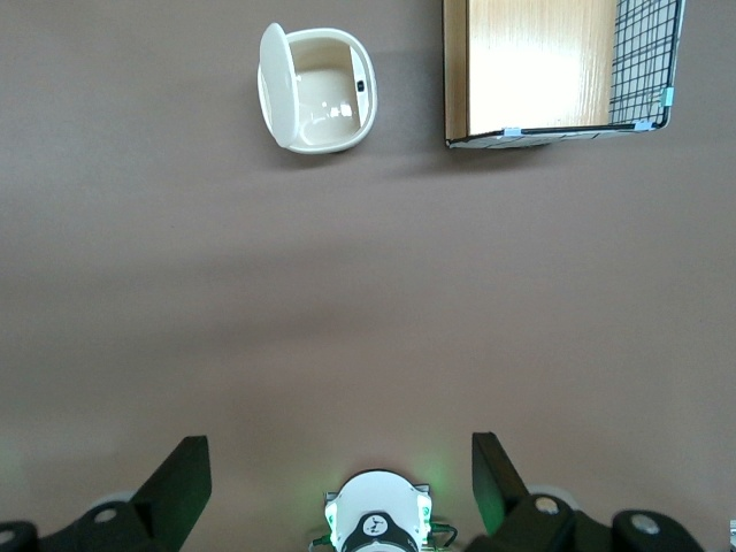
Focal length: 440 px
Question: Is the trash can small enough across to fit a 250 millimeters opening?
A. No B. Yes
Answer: B

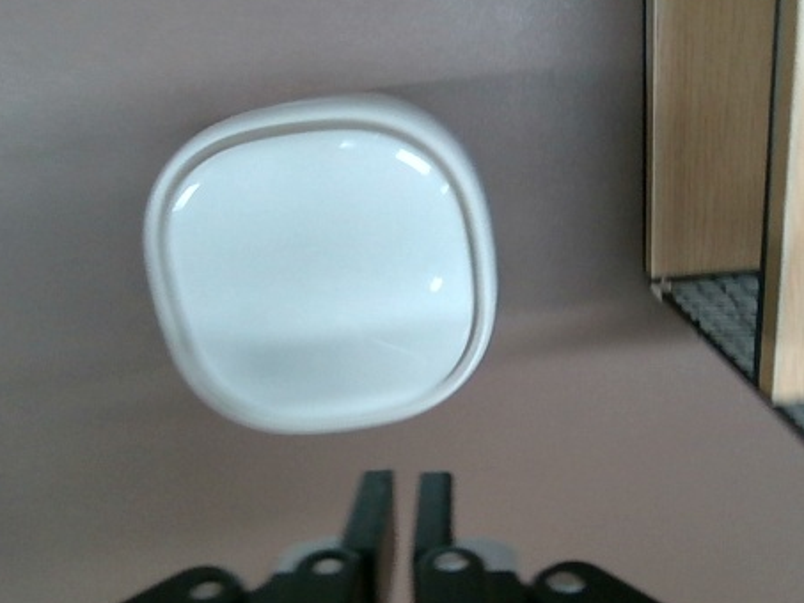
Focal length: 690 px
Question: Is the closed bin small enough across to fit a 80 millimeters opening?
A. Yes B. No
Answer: B

